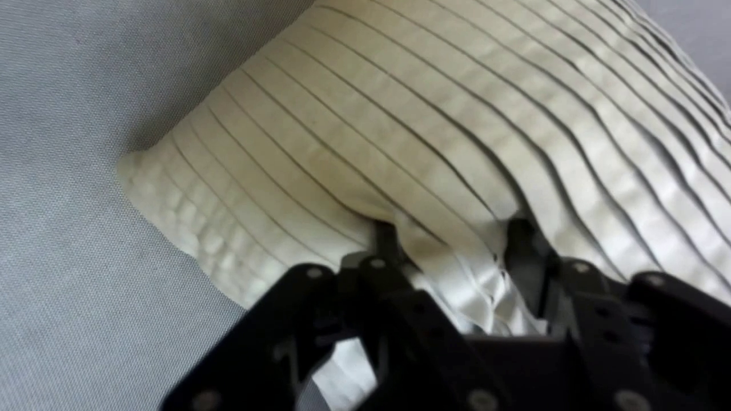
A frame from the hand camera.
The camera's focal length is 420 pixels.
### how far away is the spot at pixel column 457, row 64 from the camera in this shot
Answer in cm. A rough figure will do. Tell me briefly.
The camera is 16 centimetres from the spot at pixel column 457, row 64.

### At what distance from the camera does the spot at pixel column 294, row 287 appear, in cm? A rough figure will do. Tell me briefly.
Maybe 11 centimetres.

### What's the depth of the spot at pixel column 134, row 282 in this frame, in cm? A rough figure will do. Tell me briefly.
I'd estimate 27 centimetres.

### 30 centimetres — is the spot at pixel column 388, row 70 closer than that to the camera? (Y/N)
Y

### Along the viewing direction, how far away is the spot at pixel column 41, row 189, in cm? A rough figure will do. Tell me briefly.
I'd say 26 centimetres.

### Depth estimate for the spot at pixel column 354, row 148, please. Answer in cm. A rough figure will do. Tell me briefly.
About 16 centimetres.

